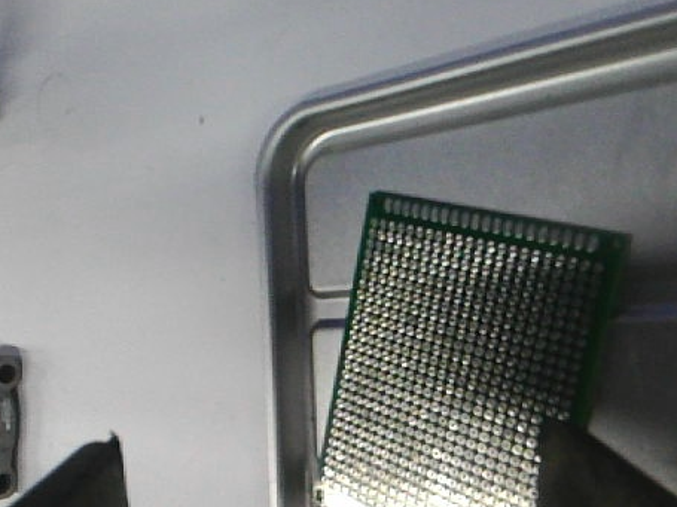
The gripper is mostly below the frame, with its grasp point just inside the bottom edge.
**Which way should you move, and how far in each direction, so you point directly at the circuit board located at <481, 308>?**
right 0.032 m, up 0.011 m

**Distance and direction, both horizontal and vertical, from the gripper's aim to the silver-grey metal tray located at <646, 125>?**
right 0.060 m, up 0.050 m

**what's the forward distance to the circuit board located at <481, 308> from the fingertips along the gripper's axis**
0.049 m

